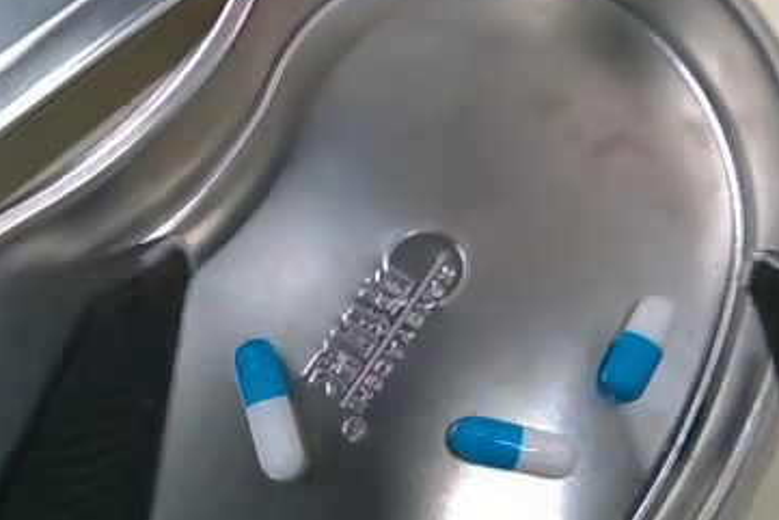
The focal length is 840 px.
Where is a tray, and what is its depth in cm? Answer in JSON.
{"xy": [477, 59], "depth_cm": 16.9}
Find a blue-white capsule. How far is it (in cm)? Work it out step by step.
Position in the image: (482, 441)
Edge pixels: (447, 434), (574, 459)
Span in the image = √((574 - 447)² + (459 - 434)²) = 129 px
Actual span ≈ 2.2 cm
Depth = focal length × actual span / span in the image = 840 × 2.2 / 129 = 14.3 cm
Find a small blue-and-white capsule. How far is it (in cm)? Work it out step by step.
Position in the image: (262, 376)
Edge pixels: (252, 341), (287, 479)
Span in the image = √((287 - 252)² + (479 - 341)²) = 142 px
Actual span ≈ 2.3 cm
Depth = focal length × actual span / span in the image = 840 × 2.3 / 142 = 13.6 cm
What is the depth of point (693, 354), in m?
0.144
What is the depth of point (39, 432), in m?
0.060
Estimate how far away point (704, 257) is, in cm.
15.1
